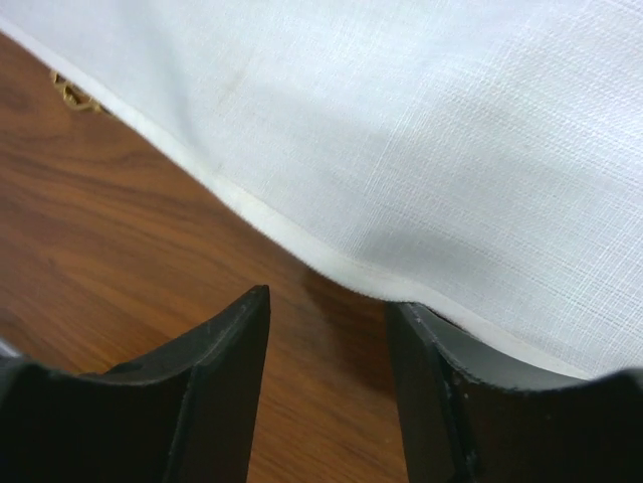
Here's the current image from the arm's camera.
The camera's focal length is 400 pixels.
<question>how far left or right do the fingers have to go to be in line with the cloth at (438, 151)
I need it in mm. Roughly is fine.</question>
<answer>39 right</answer>
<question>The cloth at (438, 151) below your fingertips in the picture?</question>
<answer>no</answer>
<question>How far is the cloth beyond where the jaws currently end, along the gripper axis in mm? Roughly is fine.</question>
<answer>31</answer>
